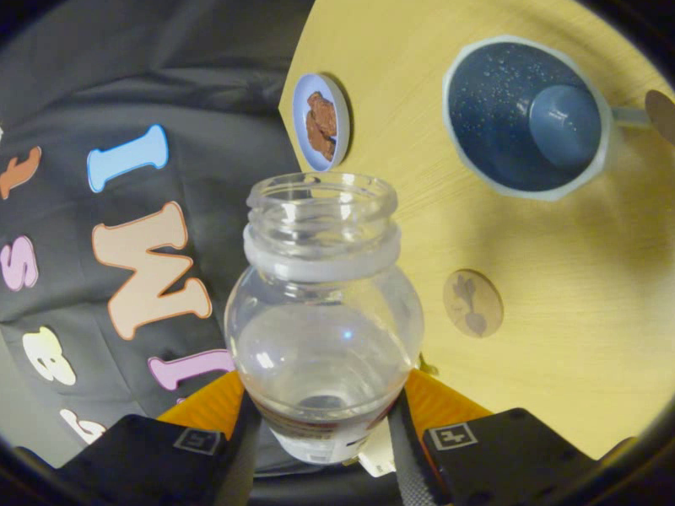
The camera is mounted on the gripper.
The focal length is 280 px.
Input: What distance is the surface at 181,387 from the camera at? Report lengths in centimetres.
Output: Depth: 60.5 centimetres.
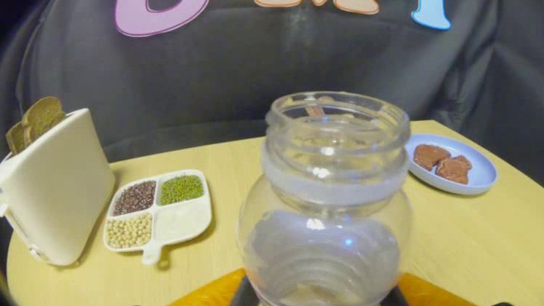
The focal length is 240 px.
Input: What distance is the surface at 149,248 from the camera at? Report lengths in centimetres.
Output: Depth: 21.1 centimetres.
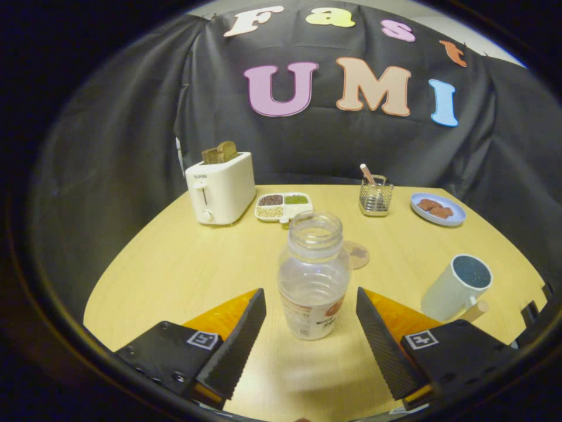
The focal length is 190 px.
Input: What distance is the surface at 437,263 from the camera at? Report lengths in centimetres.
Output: Depth: 27.7 centimetres.
